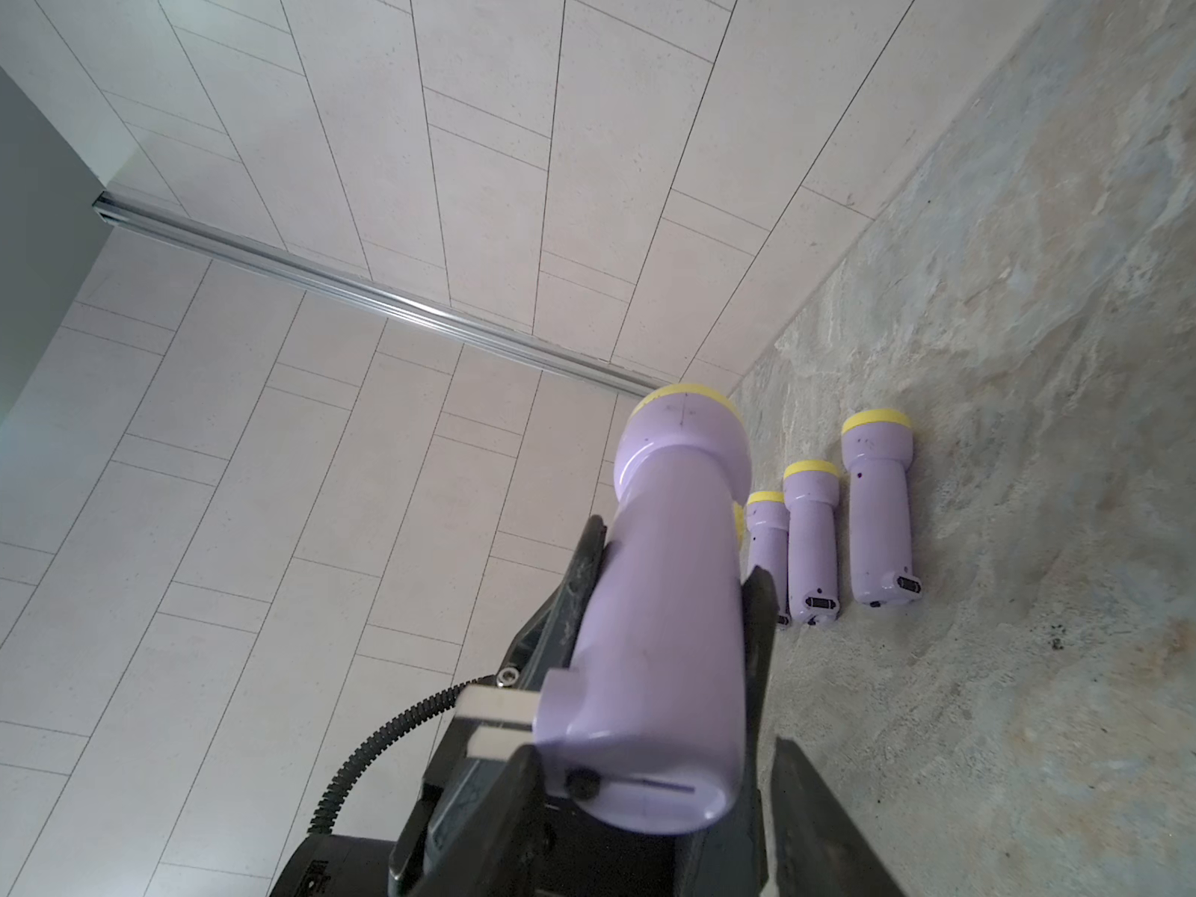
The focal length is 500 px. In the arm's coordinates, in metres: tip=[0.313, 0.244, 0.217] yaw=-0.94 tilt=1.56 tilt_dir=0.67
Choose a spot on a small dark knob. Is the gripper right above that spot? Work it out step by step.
Small dark knob: pixel (582, 783)
Spot straight below the gripper: (652, 763)
Error right in the picture ~ -0.004 m
Error up in the picture ~ -0.003 m
Picture right, in the arm's axes = (cos(yaw), sin(yaw)) = (cos(-0.94), sin(-0.94)) = (0.590, -0.808)
Picture up, in the arm's axes = (-sin(yaw), cos(yaw)) = (0.808, 0.590)
Move = error right * picture right + error up * picture up = -0.004 * (0.590, -0.808) + (-0.003) * (0.808, 0.590) = (-0.005, 0.001) m
New position = tip + move = (0.313, 0.244) + (-0.005, 0.001) = (0.308, 0.245) m
Distance to move = sqrt((-0.005)**2 + 0.001**2) = 0.005 m
Lined up (within 0.02 m)? 0.005 < 0.02, so yes
